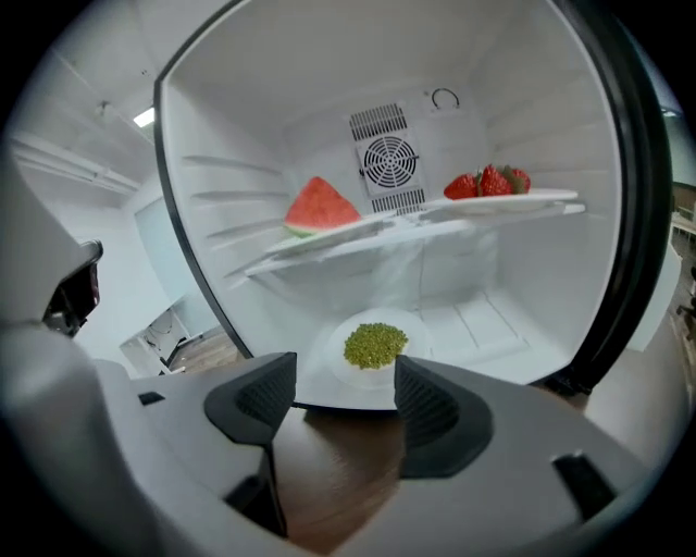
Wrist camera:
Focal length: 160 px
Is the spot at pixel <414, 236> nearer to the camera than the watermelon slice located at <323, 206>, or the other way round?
spot at pixel <414, 236>

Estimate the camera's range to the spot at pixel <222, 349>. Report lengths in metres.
1.821

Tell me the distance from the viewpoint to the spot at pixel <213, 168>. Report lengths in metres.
0.125

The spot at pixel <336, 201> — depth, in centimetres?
17.1

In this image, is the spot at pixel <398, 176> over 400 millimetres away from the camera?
no

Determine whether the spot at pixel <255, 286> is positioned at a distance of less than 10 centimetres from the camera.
no

